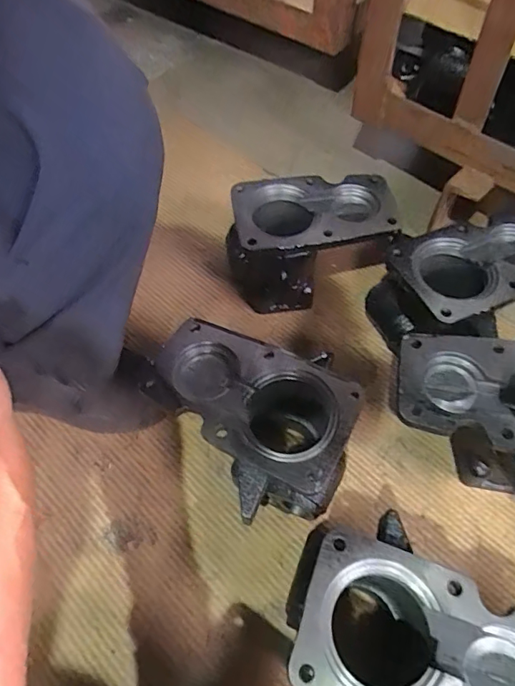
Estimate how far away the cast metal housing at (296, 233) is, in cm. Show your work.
Opposite edges: (229, 230), (399, 230)
Physical size ≈ 21.5 cm
Apparent size = 399 - 229 = 170 px
Focal length ≈ 470 px
Depth = focal length × physical size / apparent size = 470 × 21.5 / 170 = 59.4 cm
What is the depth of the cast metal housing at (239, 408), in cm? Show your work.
Opposite edges: (144, 388), (347, 444)
Physical size ≈ 21.0 cm
Apparent size = √((347 - 144)² + (444 - 388)²) = 211 px
Depth = focal length × physical size / apparent size = 470 × 21.0 / 211 = 46.8 cm
